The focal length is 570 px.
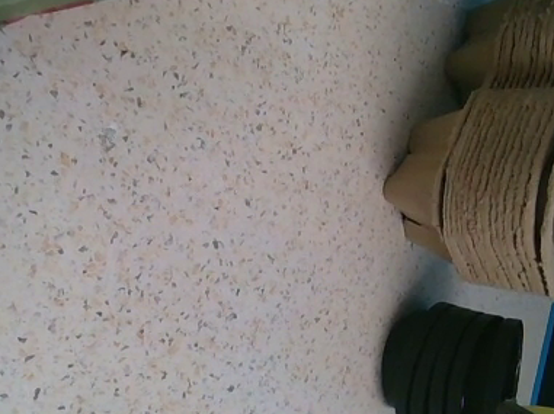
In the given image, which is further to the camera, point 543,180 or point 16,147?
point 543,180

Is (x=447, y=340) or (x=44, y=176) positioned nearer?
(x=44, y=176)

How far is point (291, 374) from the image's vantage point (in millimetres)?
309

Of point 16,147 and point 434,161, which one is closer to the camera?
point 16,147

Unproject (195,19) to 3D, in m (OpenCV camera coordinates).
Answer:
(-0.033, -0.075, 0.227)

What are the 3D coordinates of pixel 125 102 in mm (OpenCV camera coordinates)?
(-56, -39, 207)

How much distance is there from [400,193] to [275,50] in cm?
12.7

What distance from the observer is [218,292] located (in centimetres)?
25.6

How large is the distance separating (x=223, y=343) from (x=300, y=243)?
0.227 feet

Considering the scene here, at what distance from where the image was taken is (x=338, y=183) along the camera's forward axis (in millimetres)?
320

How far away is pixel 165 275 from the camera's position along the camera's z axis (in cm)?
23.0

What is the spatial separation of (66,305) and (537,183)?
22.6 cm

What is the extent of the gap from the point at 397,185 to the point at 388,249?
0.048 meters

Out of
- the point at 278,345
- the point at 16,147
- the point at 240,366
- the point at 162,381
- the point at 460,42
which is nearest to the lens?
the point at 16,147

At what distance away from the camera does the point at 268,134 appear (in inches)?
10.64

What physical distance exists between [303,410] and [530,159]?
0.590ft

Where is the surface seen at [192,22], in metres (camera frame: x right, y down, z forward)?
(-0.034, -0.074, 0.227)

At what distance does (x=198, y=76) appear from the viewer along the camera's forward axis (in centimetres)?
23.2

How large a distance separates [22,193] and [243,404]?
6.25 inches

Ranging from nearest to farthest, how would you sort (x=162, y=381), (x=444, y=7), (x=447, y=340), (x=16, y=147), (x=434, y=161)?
1. (x=16, y=147)
2. (x=162, y=381)
3. (x=434, y=161)
4. (x=447, y=340)
5. (x=444, y=7)

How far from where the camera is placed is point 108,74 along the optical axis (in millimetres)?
199

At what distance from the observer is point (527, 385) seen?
26.39 inches

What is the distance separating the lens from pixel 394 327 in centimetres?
39.3
